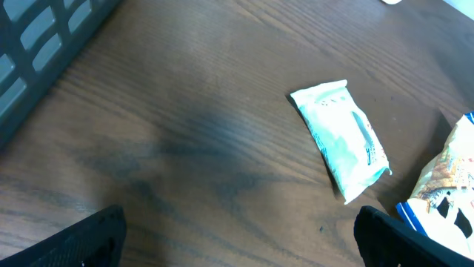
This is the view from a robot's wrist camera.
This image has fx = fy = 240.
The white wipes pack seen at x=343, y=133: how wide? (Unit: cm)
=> About 6.0 cm
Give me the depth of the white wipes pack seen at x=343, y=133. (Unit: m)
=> About 0.244 m
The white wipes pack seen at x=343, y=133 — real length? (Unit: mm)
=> About 119 mm
